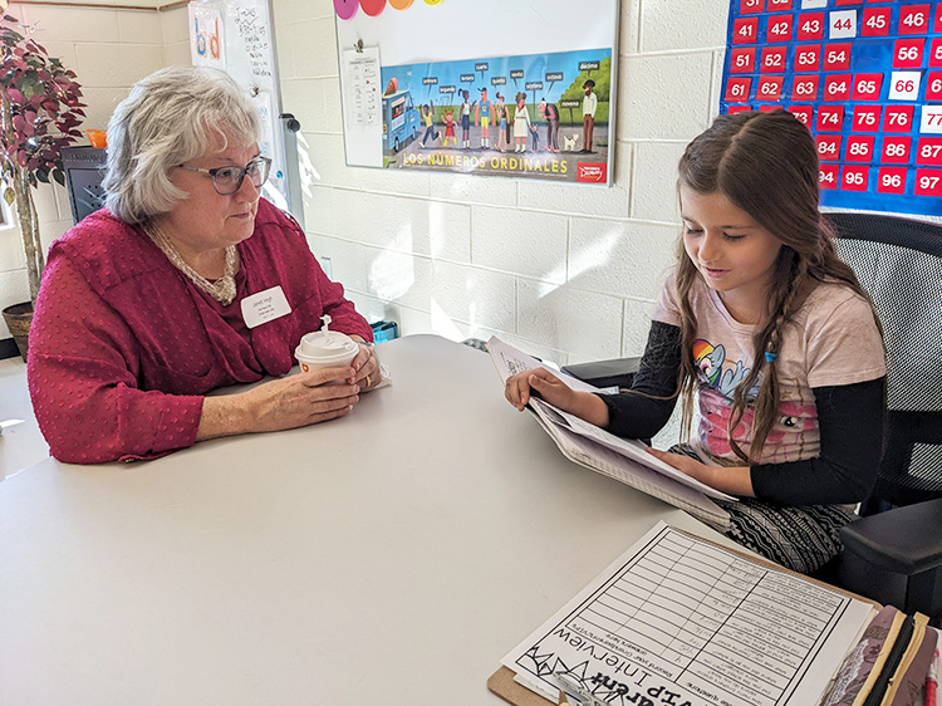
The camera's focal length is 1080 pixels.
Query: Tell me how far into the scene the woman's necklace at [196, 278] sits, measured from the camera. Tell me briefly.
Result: The woman's necklace at [196, 278] lies at roughly 57.0in from the camera.
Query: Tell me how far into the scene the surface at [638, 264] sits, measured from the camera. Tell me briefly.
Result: The surface at [638, 264] lies at roughly 72.8in from the camera.
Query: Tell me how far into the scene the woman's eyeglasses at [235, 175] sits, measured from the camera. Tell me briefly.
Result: The woman's eyeglasses at [235, 175] lies at roughly 56.5in from the camera.
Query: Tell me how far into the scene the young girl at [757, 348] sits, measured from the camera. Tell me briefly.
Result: The young girl at [757, 348] lies at roughly 49.3in from the camera.
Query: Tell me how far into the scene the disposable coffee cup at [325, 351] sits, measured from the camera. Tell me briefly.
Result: The disposable coffee cup at [325, 351] lies at roughly 53.1in from the camera.
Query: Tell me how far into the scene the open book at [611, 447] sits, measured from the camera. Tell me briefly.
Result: The open book at [611, 447] lies at roughly 45.7in from the camera.
